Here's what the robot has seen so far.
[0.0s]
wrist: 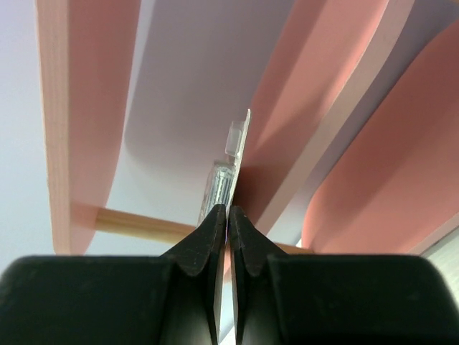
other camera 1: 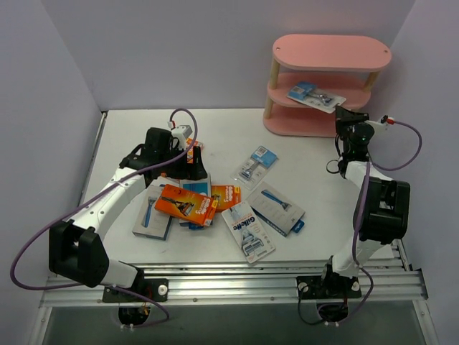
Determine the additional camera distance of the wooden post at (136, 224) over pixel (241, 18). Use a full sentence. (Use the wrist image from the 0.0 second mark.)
Compared with pixel (241, 18), the wooden post at (136, 224) is farther from the lens by 5.1 centimetres.
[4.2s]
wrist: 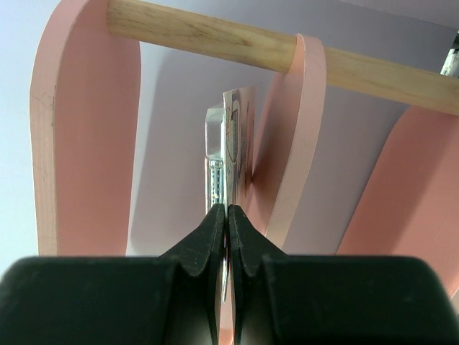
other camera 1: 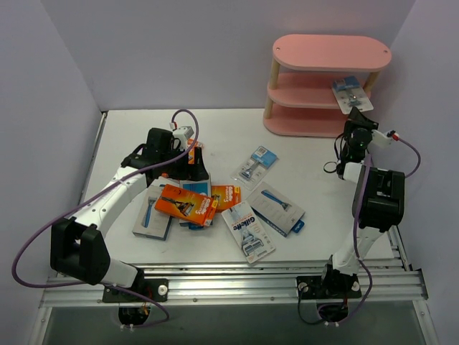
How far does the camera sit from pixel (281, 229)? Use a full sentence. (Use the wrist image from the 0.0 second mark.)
Measured from the camera, pixel (281, 229) is 53.6 centimetres away.
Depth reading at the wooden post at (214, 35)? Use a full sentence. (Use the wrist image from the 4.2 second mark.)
The range from the camera to the wooden post at (214, 35) is 22.5 centimetres.
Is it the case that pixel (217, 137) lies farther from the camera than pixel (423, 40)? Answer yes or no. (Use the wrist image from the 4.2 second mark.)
No.
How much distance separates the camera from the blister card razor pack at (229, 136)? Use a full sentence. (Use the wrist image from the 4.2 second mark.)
Measured from the camera, the blister card razor pack at (229, 136) is 14.9 centimetres away.
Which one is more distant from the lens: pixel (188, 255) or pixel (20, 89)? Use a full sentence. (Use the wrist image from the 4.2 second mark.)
Of the pair pixel (188, 255) and pixel (20, 89), the one farther out is pixel (20, 89).
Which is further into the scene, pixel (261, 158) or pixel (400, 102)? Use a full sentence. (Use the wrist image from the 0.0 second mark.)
For pixel (261, 158) versus pixel (400, 102), the deeper object is pixel (400, 102).
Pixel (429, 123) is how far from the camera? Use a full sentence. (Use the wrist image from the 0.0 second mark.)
Along the camera's viewing axis, pixel (429, 123) is 29.5 centimetres out.
